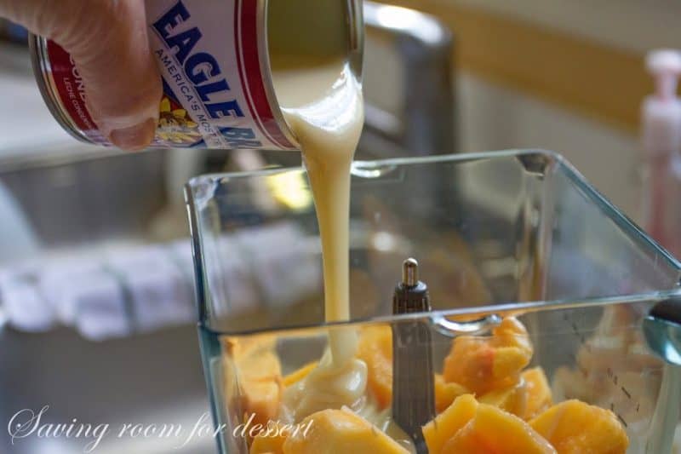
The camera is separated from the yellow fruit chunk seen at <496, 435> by 47 centimetres.
